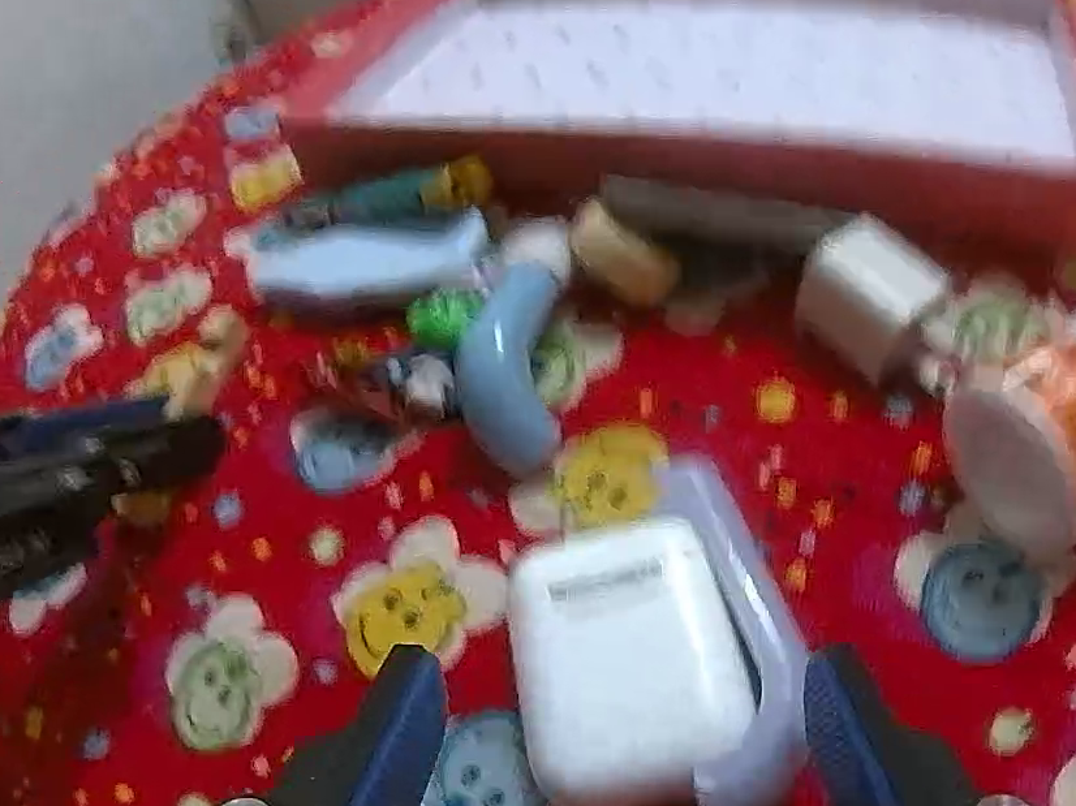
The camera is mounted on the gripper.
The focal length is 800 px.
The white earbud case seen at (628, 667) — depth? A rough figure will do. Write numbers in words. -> Fourteen centimetres
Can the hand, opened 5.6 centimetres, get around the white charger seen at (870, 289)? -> Yes
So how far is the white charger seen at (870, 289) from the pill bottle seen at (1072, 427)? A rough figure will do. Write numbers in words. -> Six centimetres
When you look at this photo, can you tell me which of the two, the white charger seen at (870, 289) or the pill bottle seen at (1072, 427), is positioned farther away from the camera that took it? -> The white charger
